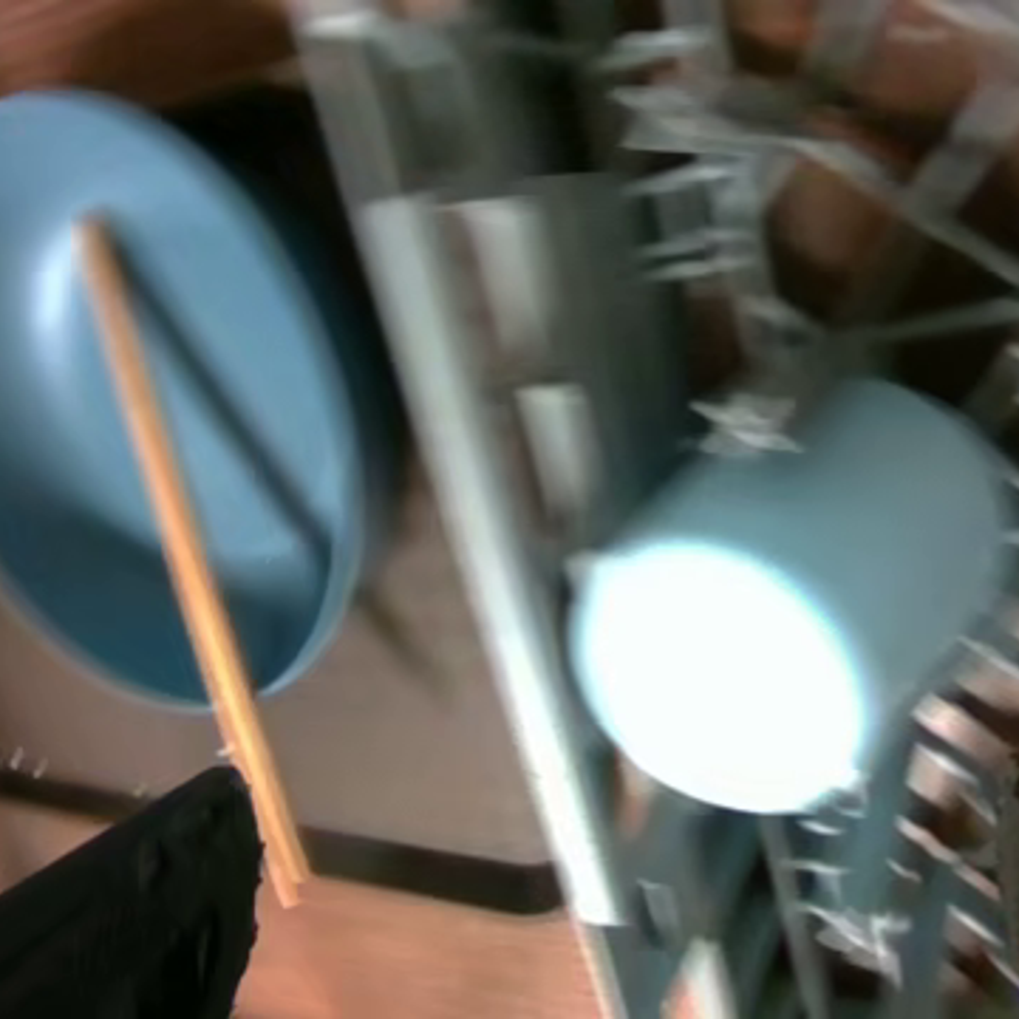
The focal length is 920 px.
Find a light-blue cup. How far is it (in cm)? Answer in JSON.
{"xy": [788, 593], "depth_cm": 14.8}
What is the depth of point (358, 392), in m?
0.264
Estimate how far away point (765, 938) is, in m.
0.269
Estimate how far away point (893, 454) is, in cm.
18.3
